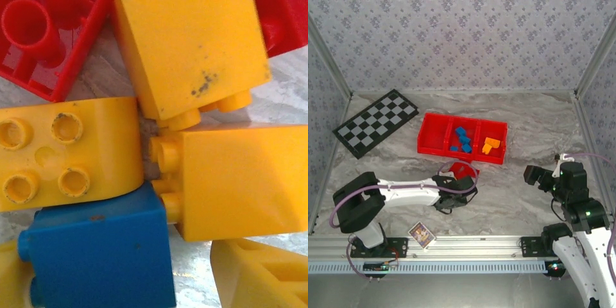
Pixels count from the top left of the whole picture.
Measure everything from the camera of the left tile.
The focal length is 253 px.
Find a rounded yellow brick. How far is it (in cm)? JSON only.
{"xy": [49, 161], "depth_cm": 7.6}
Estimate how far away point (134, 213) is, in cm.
6.6
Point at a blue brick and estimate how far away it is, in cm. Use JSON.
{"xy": [101, 251], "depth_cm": 6.5}
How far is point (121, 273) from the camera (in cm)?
6.6
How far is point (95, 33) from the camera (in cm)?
8.1
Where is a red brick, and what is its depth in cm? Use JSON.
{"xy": [24, 45], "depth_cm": 7.1}
